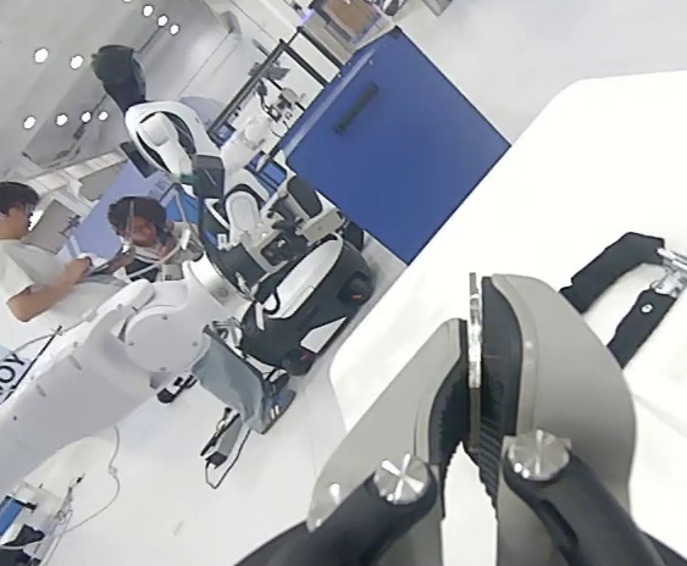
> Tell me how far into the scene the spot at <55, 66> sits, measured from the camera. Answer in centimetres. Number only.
630
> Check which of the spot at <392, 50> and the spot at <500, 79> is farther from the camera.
spot at <500, 79>
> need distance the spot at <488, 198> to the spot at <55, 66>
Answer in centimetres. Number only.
657
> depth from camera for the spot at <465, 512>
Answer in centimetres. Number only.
45
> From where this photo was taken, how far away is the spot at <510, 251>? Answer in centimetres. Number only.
69
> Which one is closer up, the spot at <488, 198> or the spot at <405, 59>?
spot at <488, 198>
